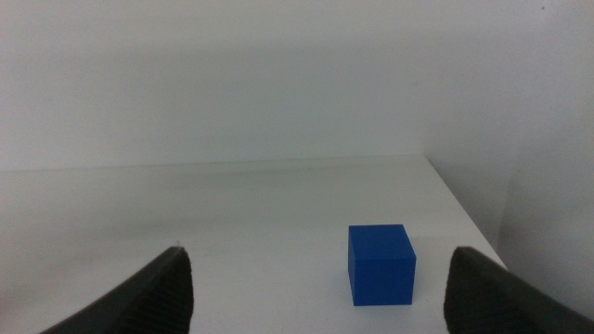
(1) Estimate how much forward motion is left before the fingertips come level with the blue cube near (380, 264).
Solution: 19.4 cm.
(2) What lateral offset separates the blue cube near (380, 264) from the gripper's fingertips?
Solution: Right: 6.2 cm.
